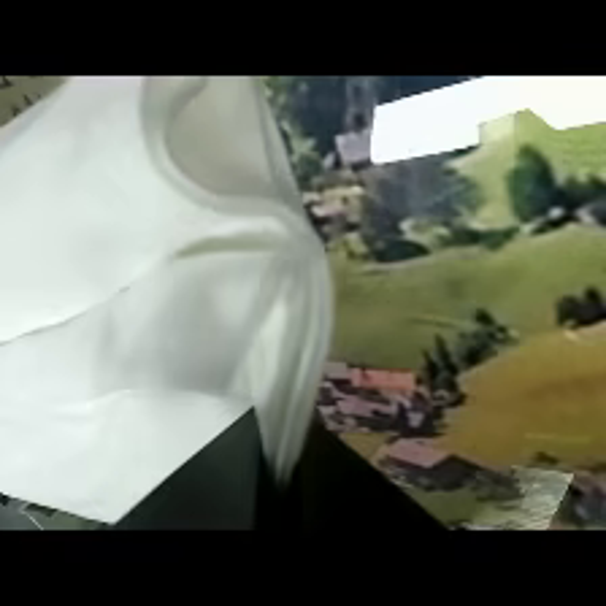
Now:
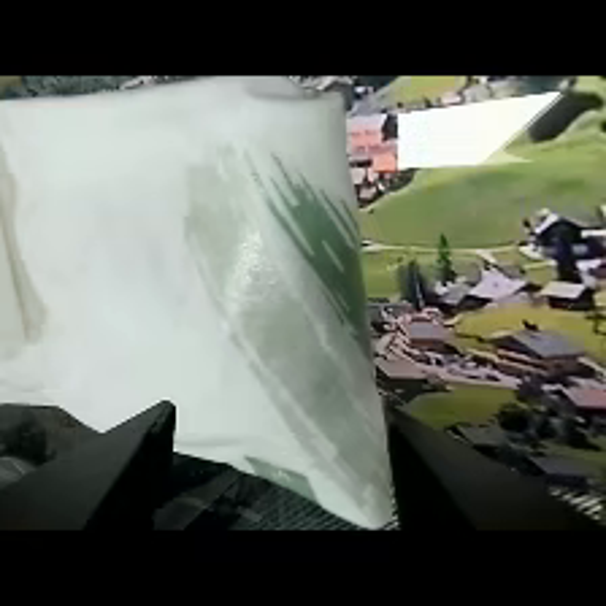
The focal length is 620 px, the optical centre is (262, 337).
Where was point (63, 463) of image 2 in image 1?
on the gripper
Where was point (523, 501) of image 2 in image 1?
on the gripper
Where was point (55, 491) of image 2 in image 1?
on the gripper
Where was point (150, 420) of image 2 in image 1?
on the gripper
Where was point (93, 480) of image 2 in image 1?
on the gripper
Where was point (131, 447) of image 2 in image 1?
on the gripper
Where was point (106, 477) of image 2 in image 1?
on the gripper
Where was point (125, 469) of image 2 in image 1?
on the gripper
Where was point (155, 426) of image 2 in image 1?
on the gripper
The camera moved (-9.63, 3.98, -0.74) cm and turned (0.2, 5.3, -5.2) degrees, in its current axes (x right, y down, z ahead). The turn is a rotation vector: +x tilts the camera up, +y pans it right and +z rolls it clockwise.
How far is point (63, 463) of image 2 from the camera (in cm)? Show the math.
In image 1: it moves with the camera, so can't triangulate
Depth ≈ 12.2 cm
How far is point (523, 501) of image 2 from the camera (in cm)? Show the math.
In image 1: it moves with the camera, so can't triangulate
Depth ≈ 12.2 cm
